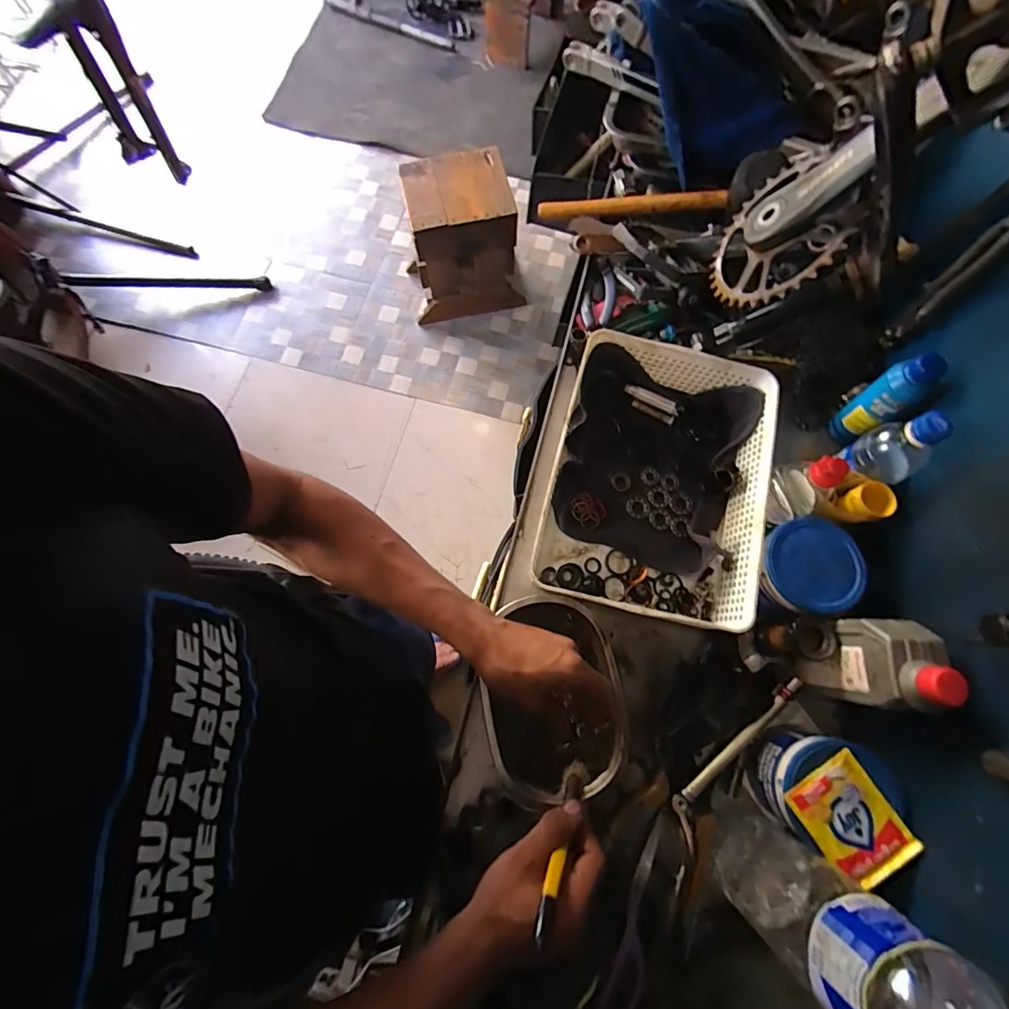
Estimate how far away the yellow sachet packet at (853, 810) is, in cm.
43.5
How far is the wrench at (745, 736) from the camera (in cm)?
52.0
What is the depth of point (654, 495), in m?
0.539
